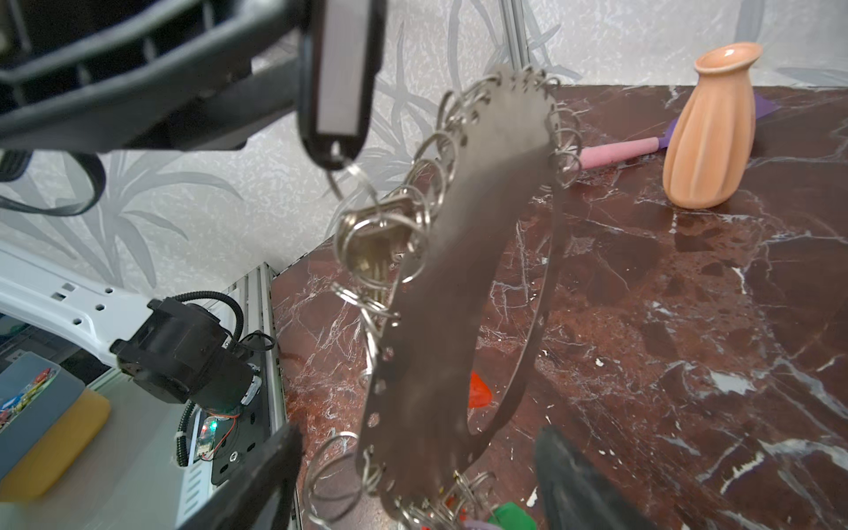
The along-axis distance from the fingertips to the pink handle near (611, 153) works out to 34.1 cm.
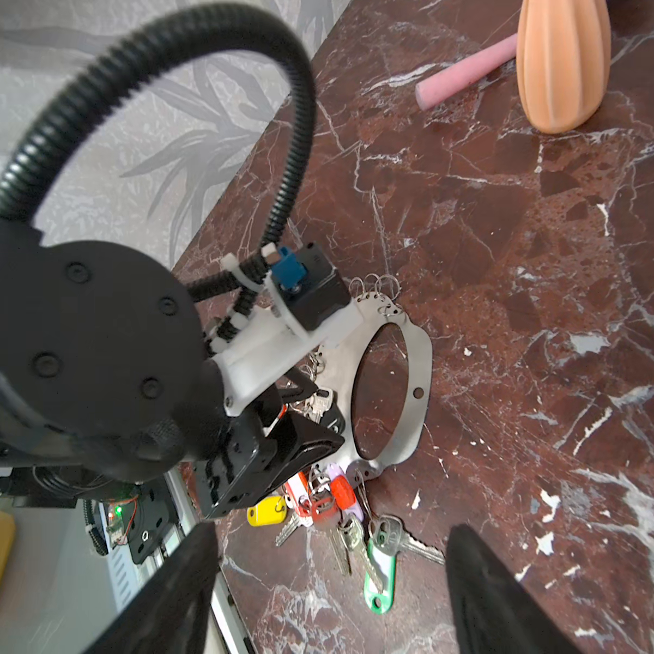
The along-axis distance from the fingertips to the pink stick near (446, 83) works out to 37.5 cm.
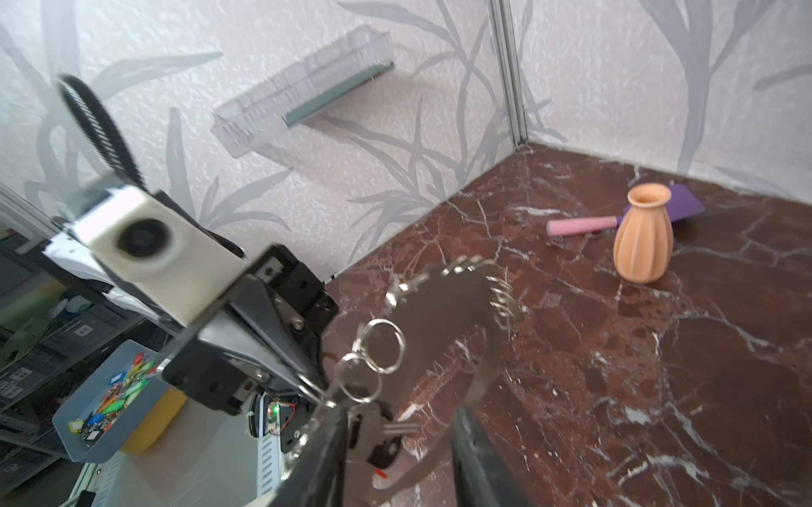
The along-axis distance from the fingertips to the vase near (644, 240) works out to 26.0 cm.
